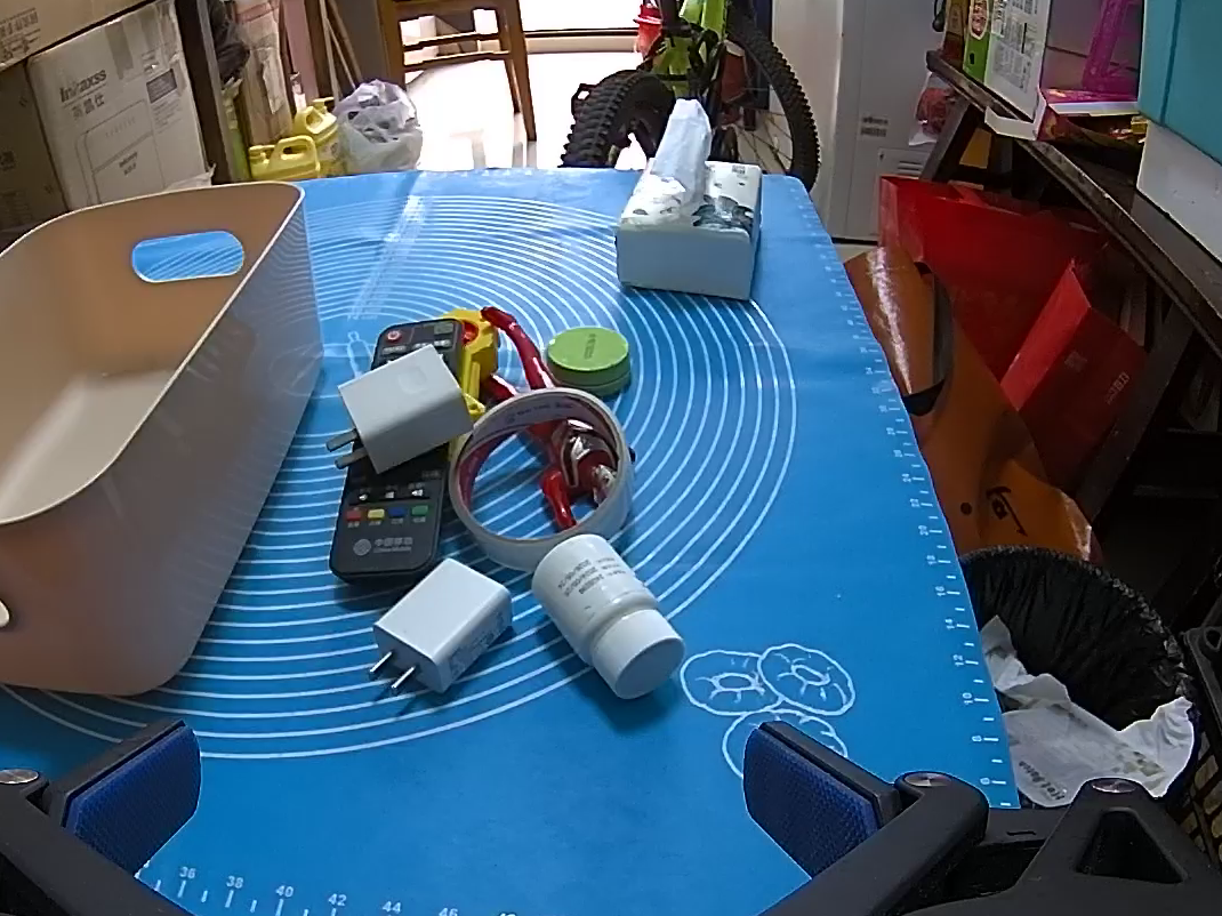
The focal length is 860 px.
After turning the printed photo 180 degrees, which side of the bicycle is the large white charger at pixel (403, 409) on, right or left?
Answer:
right
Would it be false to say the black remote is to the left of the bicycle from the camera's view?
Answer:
no
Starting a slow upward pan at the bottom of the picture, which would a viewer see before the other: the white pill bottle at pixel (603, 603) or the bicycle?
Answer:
the white pill bottle
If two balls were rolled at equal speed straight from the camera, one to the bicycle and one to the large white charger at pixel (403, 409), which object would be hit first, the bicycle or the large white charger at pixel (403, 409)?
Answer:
the large white charger
